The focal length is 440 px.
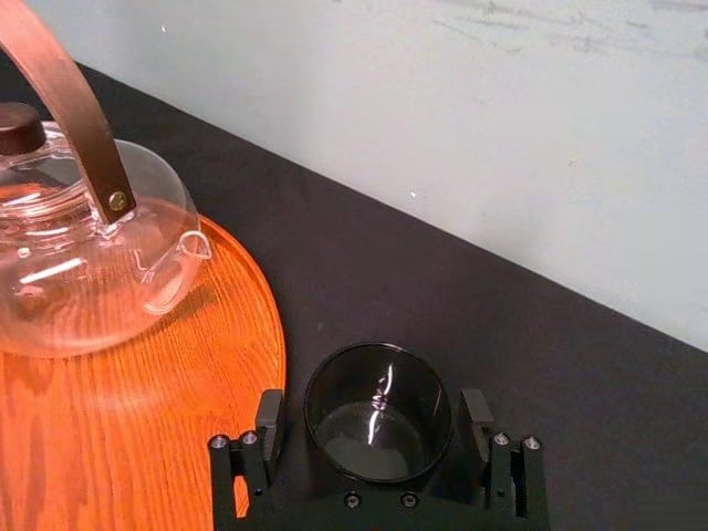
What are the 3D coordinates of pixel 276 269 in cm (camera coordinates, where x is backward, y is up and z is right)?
(-31.9, 0.2, -5.9)

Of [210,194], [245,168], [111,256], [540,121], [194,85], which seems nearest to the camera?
[111,256]

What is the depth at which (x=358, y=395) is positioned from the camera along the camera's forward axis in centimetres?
24.0

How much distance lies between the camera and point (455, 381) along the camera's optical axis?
0.263 meters

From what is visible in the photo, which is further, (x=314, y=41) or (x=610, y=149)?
(x=314, y=41)

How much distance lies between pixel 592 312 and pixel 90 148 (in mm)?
316

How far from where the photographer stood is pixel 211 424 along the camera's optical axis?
231 mm

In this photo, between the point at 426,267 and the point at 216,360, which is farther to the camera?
the point at 426,267

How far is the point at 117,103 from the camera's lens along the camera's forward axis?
0.480 m

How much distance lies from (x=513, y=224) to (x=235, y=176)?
9.61 inches

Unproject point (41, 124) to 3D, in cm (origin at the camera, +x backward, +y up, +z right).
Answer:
(-21.7, 7.5, -15.9)

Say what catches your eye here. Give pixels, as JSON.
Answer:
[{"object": "dark cylindrical glass", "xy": [377, 445]}]

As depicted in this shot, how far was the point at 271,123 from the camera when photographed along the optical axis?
41.4 cm

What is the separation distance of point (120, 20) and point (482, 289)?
1.528 feet

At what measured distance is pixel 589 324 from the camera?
0.980 feet

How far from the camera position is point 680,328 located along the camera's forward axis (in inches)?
11.67

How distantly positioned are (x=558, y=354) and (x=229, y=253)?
0.235 metres

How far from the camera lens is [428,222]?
372 millimetres
